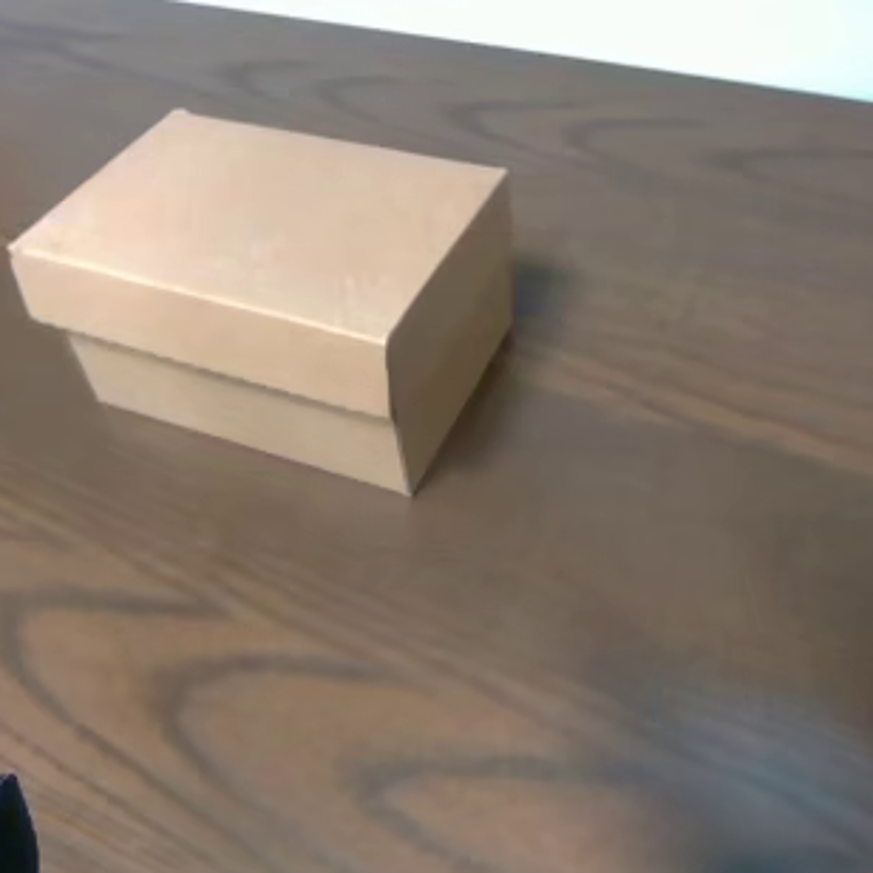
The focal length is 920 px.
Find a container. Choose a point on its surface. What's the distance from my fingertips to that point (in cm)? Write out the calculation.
Where the fingertips would meet: pixel (460, 841), depth ≈ 9.5 cm
Container: pixel (273, 267), depth ≈ 40.0 cm
Ahead = object depth − fingertip depth = 40.0 − 9.5 = 30.5 cm
Right of the fingertips ≈ -8.2 cm
Down from the fingertips ≈ -13.7 cm
Distance = √(ahead² + right² + down²) = √(30.5² + (-8.2)² + (-13.7)²) = 34.4 cm
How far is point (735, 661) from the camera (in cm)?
38.2
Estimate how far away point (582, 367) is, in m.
0.497
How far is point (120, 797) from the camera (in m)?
0.364
